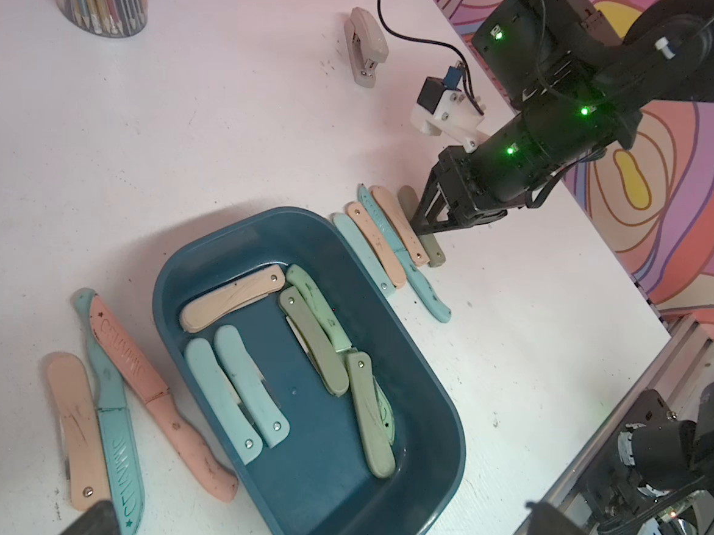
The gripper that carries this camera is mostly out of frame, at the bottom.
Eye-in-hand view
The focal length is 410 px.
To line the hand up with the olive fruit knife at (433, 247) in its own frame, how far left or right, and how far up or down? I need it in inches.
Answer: The in-plane displacement from the gripper axis to the olive fruit knife at (433, 247) amounts to 5.2 in to the right and 2.9 in down.
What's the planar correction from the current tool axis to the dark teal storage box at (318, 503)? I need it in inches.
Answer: The in-plane displacement from the gripper axis to the dark teal storage box at (318, 503) amounts to 0.1 in to the right and 7.3 in down.
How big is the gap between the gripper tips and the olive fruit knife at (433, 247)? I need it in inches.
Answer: About 15.5 in from the olive fruit knife at (433, 247).
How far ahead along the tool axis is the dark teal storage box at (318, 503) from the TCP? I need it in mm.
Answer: 147 mm in the pointing direction.
